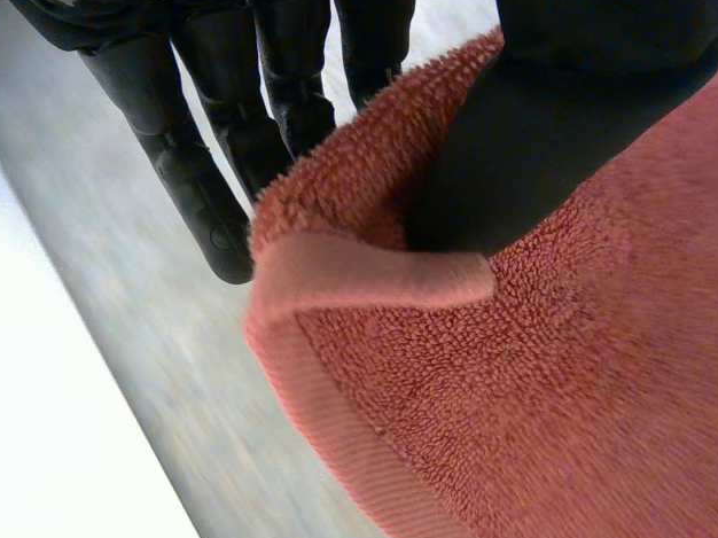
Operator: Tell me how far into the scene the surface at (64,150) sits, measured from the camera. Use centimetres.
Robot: 83.2
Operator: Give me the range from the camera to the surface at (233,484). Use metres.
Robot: 0.581
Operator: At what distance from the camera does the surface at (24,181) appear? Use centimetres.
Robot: 82.9
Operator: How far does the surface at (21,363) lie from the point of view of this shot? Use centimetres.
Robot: 55.7
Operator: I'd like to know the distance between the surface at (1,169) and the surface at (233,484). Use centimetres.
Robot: 74.6
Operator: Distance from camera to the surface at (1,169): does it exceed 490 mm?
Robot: yes
